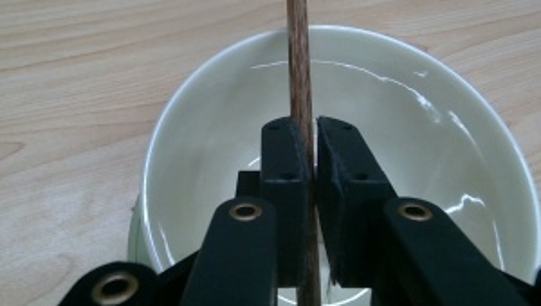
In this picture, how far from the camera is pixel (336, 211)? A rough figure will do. 9 centimeters
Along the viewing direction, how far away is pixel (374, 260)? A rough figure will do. 8 centimeters
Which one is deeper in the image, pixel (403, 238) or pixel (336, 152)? pixel (336, 152)
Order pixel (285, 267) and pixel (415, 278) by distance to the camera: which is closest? pixel (415, 278)
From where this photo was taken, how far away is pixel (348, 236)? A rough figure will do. 9 centimeters
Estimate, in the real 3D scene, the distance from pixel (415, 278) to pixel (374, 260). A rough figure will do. 2 centimeters
